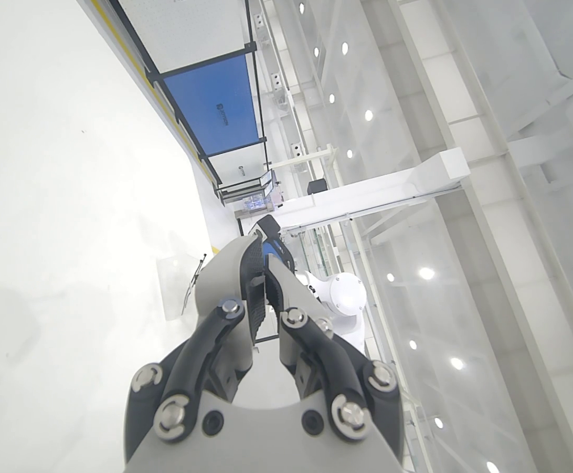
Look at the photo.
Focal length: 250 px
What's the distance from my viewpoint to the point at <71, 251> in m? Roughly is fine.
Roughly 0.2 m.

Estimate the camera's range to the point at <294, 38>. (in m) Roughly is fine.
Roughly 4.8 m.

Find the distance between the point at <337, 115> and the camera. (in m) Roughly is fine.
Roughly 4.5 m from the viewpoint.

Quick one: depth of the point at <180, 50> in m? Roughly is fine.
Maybe 1.9 m.

From this vantage point, how far off is the point at <13, 8> in m? Roughly is fine.
About 0.2 m.

Range to the point at <379, 19> in m? Roughly is fine.
3.3 m.

